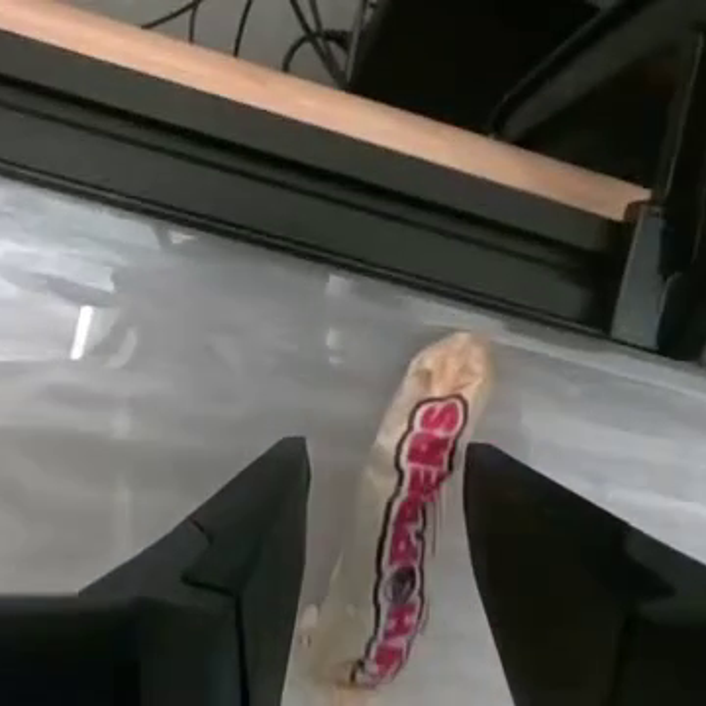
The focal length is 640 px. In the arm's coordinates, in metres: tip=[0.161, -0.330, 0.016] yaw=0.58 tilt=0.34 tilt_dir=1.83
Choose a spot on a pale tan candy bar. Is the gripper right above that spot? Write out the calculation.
Pale tan candy bar: at (403, 530)
Where the gripper would land: (374, 445)
Error right in the picture ≈ 0.005 m
Error up in the picture ≈ -0.015 m
Picture right, in the arm's axes = (cos(yaw), sin(yaw)) = (cos(0.58), sin(0.58)) = (0.836, 0.548)
Picture up, in the arm's axes = (-sin(yaw), cos(yaw)) = (-0.548, 0.836)
Move = error right × picture right + error up × picture up = 0.005 × (0.836, 0.548) + (-0.015) × (-0.548, 0.836) = (0.012, -0.010) m
Goal = tip + move = (0.161, -0.330) + (0.012, -0.010) = (0.173, -0.340) m
Length of the move = √(0.012² + (-0.010)²) = 0.016 m
Lined up (within 0.02 m)? 0.016 < 0.02, so yes
